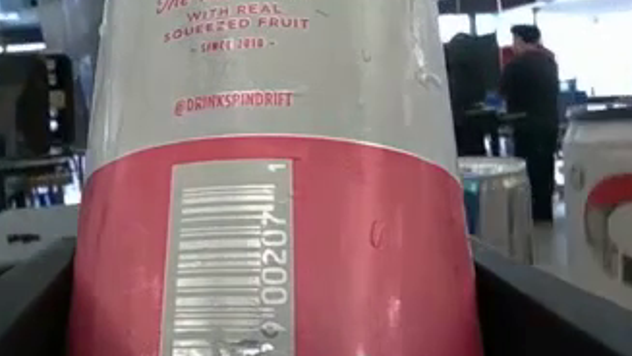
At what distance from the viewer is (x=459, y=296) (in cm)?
8.9

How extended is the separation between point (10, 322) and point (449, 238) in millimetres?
59

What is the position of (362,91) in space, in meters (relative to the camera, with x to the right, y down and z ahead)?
(0.006, -0.012, 0.091)

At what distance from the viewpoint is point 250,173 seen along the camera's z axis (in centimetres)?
8.2

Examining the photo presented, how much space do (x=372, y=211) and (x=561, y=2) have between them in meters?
5.559

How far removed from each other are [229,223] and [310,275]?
1.2 centimetres

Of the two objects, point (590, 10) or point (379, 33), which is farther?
point (590, 10)

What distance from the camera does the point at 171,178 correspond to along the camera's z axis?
0.083 meters

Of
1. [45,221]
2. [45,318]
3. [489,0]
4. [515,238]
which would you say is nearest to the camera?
[45,318]

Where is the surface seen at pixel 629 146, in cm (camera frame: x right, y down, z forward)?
(8.7, -0.9, 19.1)

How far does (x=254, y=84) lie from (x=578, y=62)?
18.324 feet

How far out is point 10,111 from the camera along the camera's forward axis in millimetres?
293

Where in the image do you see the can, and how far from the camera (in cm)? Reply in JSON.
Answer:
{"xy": [275, 190], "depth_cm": 8.1}

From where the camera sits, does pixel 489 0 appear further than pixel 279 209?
Yes

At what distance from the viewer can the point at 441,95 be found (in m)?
0.104

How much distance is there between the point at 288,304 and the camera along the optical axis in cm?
7.7

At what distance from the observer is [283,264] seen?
0.256 feet

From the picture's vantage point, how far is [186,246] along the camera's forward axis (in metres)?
0.079
